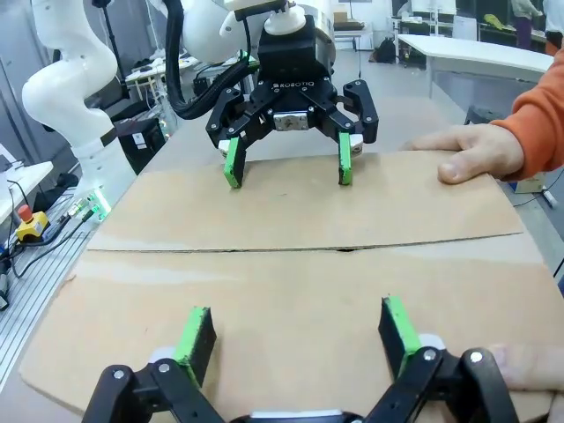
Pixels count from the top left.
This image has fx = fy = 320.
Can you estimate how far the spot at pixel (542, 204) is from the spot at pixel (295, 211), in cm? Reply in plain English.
The 3D distance between the spot at pixel (295, 211) and the spot at pixel (542, 204) comes to 200.4 cm.
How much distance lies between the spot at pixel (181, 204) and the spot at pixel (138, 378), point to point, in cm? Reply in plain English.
The Euclidean distance from the spot at pixel (181, 204) to the spot at pixel (138, 378) measures 18.8 cm.
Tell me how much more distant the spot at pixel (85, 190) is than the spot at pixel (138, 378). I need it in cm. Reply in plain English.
Along the optical axis, the spot at pixel (85, 190) is offset behind the spot at pixel (138, 378) by 56.5 cm.
